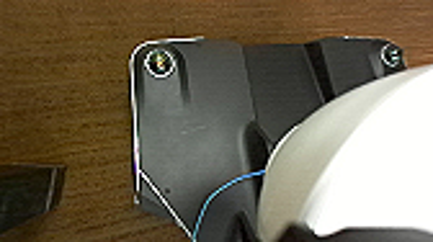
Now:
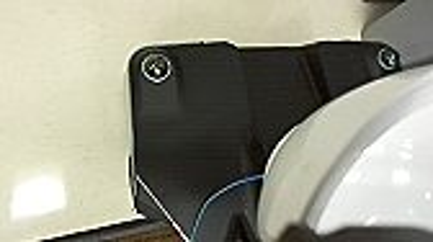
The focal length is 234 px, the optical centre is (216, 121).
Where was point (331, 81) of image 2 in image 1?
[333, 77]
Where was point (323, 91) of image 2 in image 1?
[326, 88]
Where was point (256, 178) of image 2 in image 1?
[258, 174]
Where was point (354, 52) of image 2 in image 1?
[357, 50]
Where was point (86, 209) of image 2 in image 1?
hidden
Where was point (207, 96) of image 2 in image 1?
[210, 92]
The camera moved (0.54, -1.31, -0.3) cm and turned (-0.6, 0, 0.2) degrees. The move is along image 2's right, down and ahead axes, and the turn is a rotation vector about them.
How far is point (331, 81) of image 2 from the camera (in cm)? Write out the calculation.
Same point in image 1: (333, 77)
Lens distortion: small
Without the rotation = (333, 77) rotated by (0.6, 0, -0.2) degrees = (333, 74)
Parallax in y = 74 - 81 = -7 px, too small to triangulate
Depth ~ 52.9 cm
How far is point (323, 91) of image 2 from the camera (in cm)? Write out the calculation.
Same point in image 1: (326, 88)
Lens distortion: small
Without the rotation = (326, 88) rotated by (0.6, 0, -0.2) degrees = (326, 85)
Parallax in y = 85 - 91 = -6 px, too small to triangulate
Depth ~ 53.4 cm
